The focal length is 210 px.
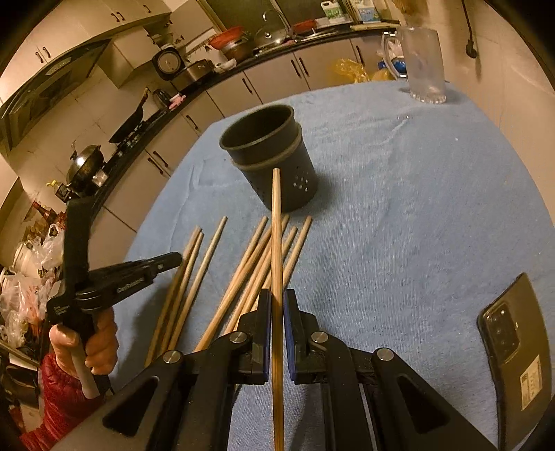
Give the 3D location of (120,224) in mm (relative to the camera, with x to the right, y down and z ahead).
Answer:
(-730, -74, 825)

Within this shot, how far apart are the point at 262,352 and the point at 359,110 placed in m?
0.389

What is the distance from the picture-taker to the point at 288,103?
0.431 metres

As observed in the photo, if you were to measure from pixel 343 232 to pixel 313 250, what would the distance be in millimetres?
35

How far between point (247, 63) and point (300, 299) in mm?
1520

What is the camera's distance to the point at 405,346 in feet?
0.401

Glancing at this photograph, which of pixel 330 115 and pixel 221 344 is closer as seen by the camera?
pixel 221 344

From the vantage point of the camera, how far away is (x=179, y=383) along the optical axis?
2.10 inches

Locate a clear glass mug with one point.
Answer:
[423, 66]

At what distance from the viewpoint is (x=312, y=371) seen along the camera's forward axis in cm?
6.6

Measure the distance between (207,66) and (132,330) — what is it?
1746mm

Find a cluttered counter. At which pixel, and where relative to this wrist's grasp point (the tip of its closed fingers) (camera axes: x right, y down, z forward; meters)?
(151,127), offset (-0.748, -0.728, 0.890)

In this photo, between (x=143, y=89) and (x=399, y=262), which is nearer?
(x=399, y=262)

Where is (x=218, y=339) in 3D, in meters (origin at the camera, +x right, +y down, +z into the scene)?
(-0.022, 0.040, 0.076)

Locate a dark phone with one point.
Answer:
(517, 347)

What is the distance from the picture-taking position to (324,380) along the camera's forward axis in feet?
0.210

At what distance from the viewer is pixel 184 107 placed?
111.5 cm

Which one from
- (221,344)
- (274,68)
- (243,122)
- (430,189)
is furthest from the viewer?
(274,68)

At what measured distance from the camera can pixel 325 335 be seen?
8.1 cm

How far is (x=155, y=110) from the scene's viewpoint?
54.88 inches
